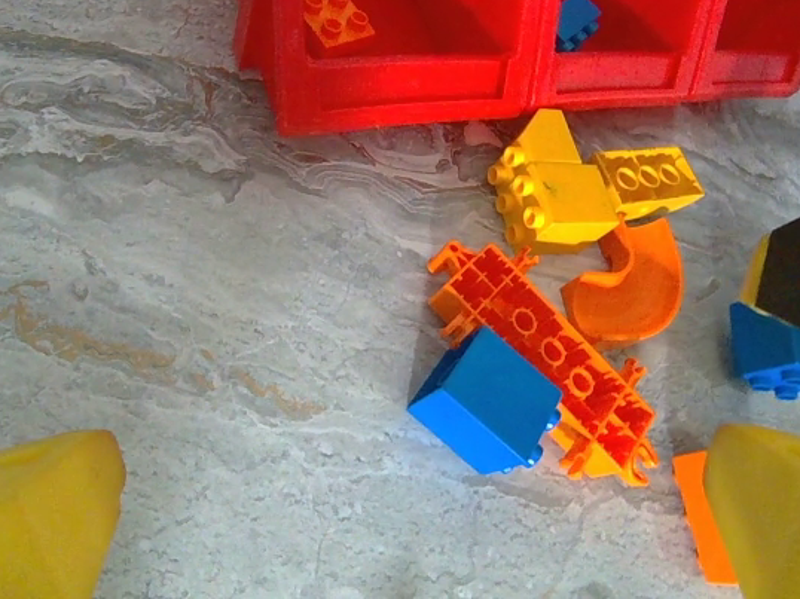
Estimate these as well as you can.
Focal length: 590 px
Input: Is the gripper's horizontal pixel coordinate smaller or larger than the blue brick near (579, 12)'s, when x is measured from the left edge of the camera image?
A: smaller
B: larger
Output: A: smaller
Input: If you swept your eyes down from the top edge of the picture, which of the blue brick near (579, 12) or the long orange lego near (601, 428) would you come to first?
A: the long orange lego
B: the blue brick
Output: B: the blue brick
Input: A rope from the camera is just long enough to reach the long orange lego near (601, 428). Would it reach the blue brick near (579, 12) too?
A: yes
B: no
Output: B: no
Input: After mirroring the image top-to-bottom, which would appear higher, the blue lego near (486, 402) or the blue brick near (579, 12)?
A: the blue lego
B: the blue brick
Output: A: the blue lego
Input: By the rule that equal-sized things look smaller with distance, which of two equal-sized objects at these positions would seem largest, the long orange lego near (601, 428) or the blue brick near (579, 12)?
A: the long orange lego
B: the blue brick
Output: A: the long orange lego
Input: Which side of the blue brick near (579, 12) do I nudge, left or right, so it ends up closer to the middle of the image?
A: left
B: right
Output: B: right
